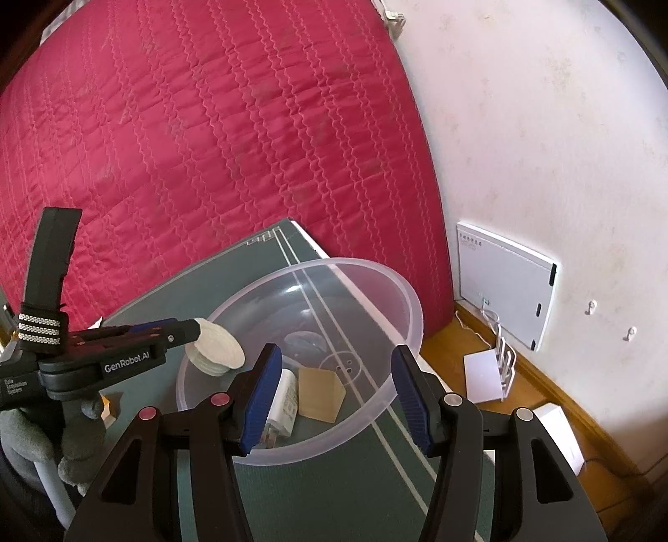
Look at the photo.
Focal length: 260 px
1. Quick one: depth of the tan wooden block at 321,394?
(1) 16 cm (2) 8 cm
1
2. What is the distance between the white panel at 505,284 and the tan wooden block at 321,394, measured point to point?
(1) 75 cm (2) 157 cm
1
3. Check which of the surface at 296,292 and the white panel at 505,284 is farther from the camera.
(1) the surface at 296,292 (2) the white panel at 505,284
2
